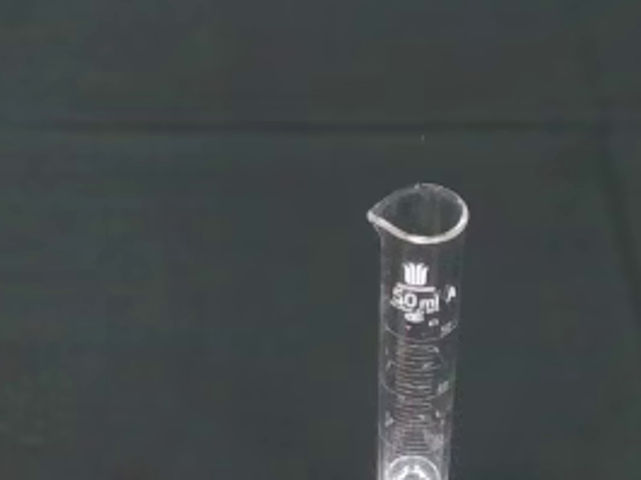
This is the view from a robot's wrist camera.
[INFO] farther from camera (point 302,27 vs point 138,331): point 302,27
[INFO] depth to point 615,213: 74.5 centimetres
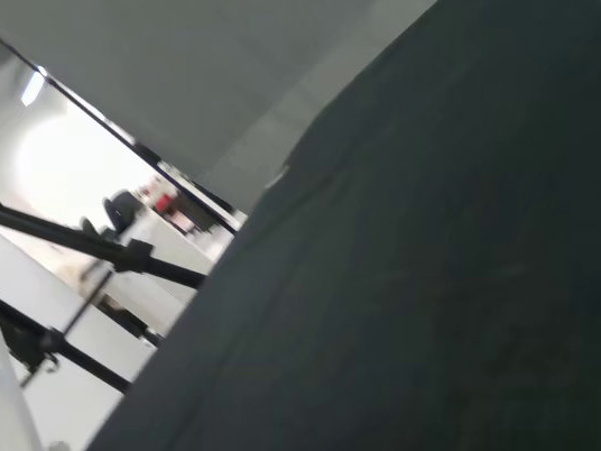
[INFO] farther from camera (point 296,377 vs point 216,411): point 216,411
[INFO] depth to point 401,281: 30.7 centimetres
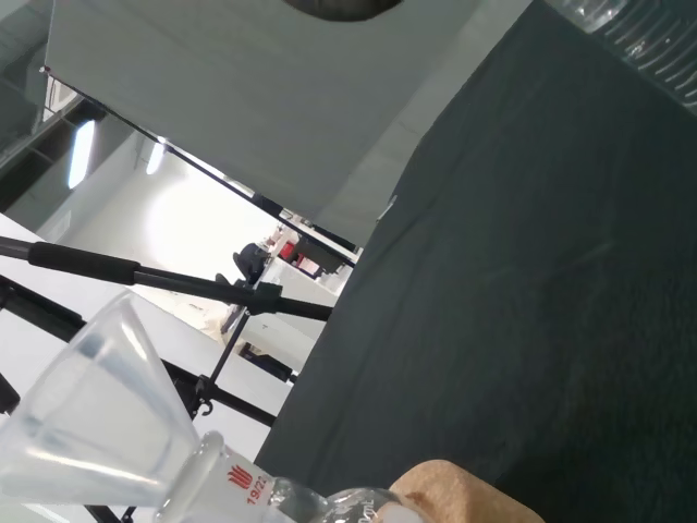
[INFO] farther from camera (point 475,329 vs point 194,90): point 194,90
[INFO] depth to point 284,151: 189.0 centimetres
